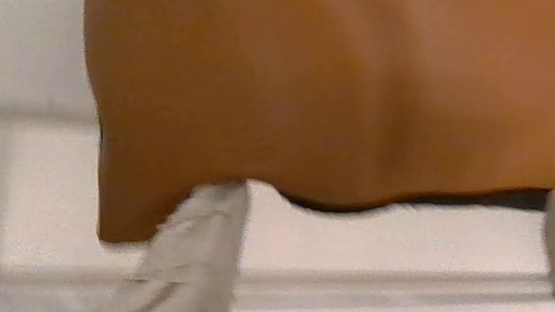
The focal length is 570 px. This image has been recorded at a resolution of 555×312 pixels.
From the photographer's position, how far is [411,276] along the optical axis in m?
0.76

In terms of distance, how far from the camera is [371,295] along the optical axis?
733mm

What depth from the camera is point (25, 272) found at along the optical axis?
0.65 meters

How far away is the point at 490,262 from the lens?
79.0 cm

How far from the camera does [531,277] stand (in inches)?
31.34

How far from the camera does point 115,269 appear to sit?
2.203ft

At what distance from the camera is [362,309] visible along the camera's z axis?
723mm

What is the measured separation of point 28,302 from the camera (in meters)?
0.64

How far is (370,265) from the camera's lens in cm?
74.8
